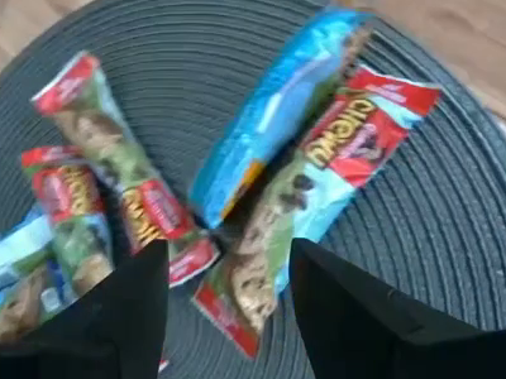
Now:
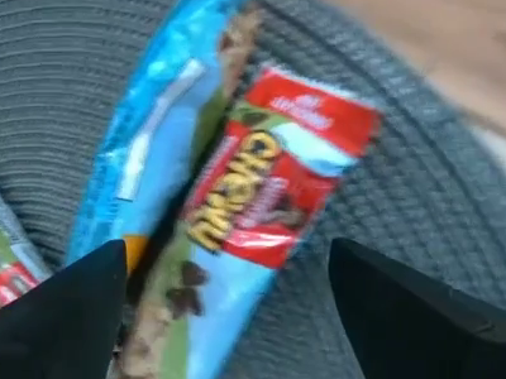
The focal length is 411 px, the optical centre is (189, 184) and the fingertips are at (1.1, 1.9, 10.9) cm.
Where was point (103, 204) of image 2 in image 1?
[247, 132]
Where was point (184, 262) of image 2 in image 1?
[297, 175]
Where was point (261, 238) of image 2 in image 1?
[351, 165]
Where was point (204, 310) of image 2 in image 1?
[308, 206]
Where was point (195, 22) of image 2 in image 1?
[330, 26]
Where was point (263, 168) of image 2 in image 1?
[362, 118]
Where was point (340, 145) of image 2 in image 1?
[414, 110]
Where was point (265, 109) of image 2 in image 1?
[361, 90]
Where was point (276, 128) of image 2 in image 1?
[371, 98]
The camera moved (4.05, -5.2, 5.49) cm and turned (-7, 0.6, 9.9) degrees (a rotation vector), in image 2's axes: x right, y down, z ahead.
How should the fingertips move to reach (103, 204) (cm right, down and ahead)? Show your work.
In image 1: (247, 132)
Lens distortion: small
Without the rotation = (247, 132) rotated by (7, -0.6, -9.9) degrees = (230, 71)
Shift in y = 71 - 204 = -133 px
Pixels from centre = 71 - 184 = -113 px
Depth = (focal length * move down - pixels from centre * move ahead) / shift = (411 * (-5.2) - (-113) * 5.49) / (-133) = (-2137.2 - (-620.37)) / (-133) = -1516.83 / (-133) = 11.4 cm
Right of the camera = (x - centre x) * depth / focal length = (103 - 189) * 11.4 / 411 = -2.4 cm
Down from the camera = (y - centre y) * depth / focal length = (204 - 184) * 11.4 / 411 = 0.6 cm
From the fingertips = (right, down, depth) - fingertips = (-2.4, 0.6, 11.4) - (1.1, 1.9, 10.9) = (-3.5, -1.3, 0.5) cm
Between the fingers? maybe
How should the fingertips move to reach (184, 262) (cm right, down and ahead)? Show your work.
In image 1: (297, 175)
Lens distortion: small
Without the rotation = (297, 175) rotated by (7, -0.6, -9.9) degrees = (286, 106)
Shift in y = 106 - 262 = -156 px
Pixels from centre = 106 - 184 = -78 px
Depth = (focal length * move down - pixels from centre * move ahead) / shift = (411 * (-5.2) - (-78) * 5.49) / (-156) = (-2137.2 - (-428.22)) / (-156) = -1708.98 / (-156) = 11.0 cm
Right of the camera = (x - centre x) * depth / focal length = (184 - 189) * 11.0 / 411 = -0.1 cm
Down from the camera = (y - centre y) * depth / focal length = (262 - 184) * 11.0 / 411 = 2.1 cm
From the fingertips = (right, down, depth) - fingertips = (-0.1, 2.1, 11.0) - (1.1, 1.9, 10.9) = (-1.2, 0.2, 0.1) cm
Between the fingers? yes
